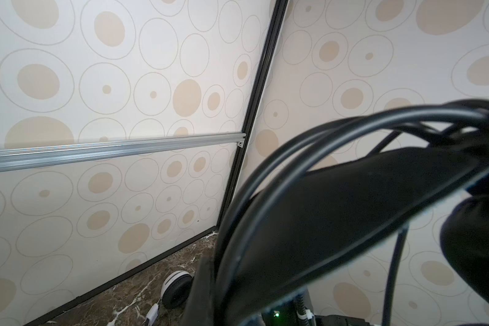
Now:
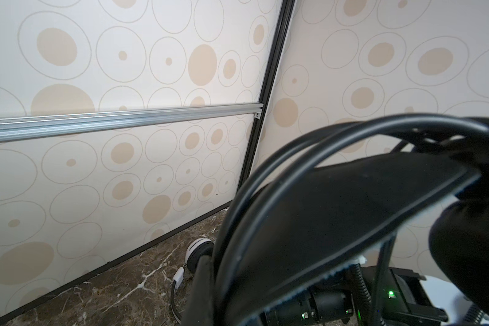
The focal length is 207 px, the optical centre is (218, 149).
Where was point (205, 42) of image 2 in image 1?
[190, 77]
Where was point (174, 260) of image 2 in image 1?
[149, 294]
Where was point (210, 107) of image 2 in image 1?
[194, 137]
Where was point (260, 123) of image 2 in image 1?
[242, 151]
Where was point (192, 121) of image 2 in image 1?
[174, 150]
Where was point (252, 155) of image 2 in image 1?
[234, 182]
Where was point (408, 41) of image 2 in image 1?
[375, 89]
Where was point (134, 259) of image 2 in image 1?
[105, 294]
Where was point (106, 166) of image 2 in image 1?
[82, 196]
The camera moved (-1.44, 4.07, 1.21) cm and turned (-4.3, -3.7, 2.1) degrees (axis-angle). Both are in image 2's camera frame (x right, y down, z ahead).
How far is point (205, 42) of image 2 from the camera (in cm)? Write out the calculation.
In image 1: (190, 77)
Lens distortion: small, but non-square pixels can throw off triangulation
Depth ≈ 56.6 cm
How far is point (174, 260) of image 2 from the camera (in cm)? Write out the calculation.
In image 1: (149, 294)
Lens distortion: small, but non-square pixels can throw off triangulation
Depth ≈ 65.7 cm
